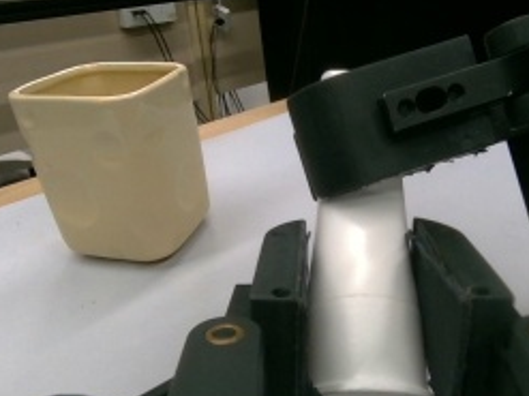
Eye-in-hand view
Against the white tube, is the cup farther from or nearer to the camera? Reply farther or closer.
farther

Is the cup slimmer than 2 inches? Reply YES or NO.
NO

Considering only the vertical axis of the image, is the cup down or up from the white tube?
up

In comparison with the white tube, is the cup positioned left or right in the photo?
left

